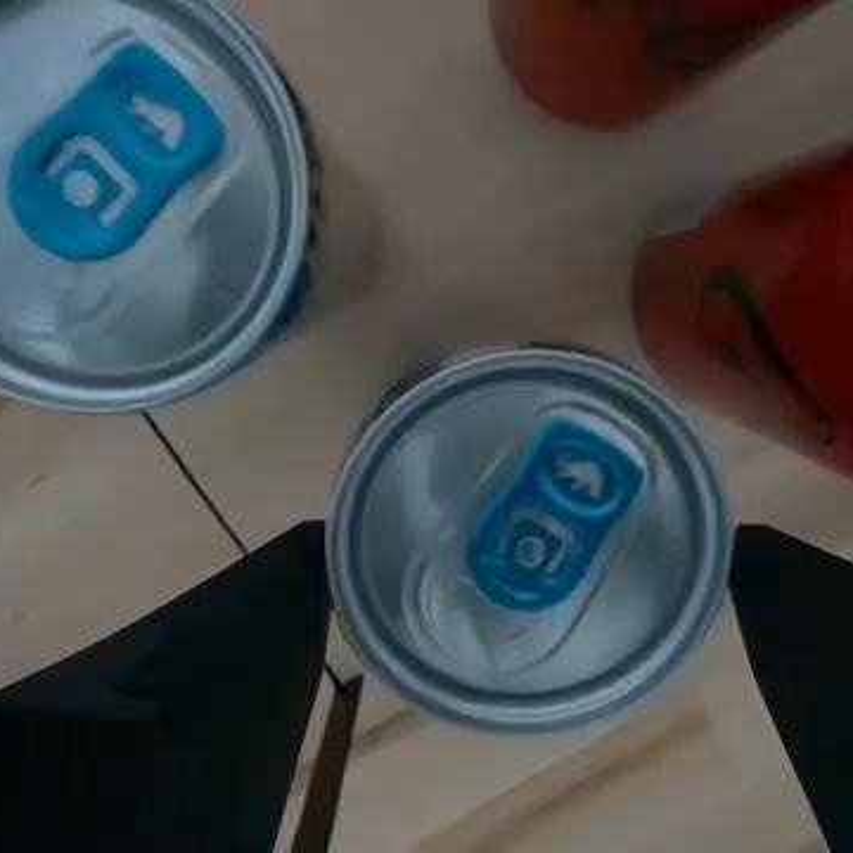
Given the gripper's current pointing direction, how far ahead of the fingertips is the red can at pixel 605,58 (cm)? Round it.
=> Close to 7 centimetres.
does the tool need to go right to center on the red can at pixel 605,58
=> Yes
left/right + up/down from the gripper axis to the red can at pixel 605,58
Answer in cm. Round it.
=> Move the gripper 1 centimetre to the right and 7 centimetres up.
